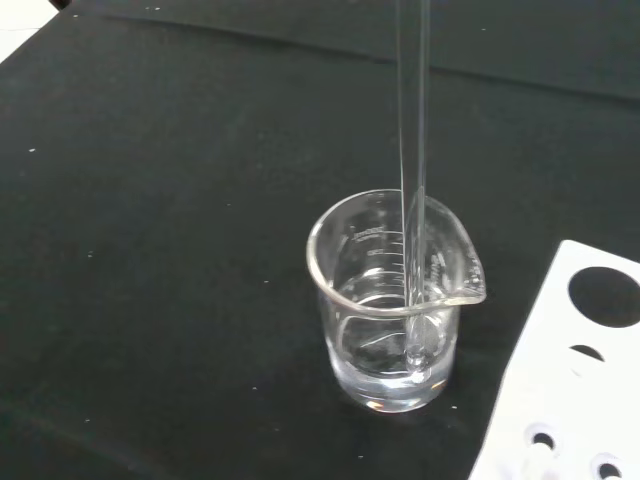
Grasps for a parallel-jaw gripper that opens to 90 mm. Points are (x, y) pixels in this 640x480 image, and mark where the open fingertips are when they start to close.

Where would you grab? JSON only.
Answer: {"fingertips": [[294, 289], [497, 288]]}

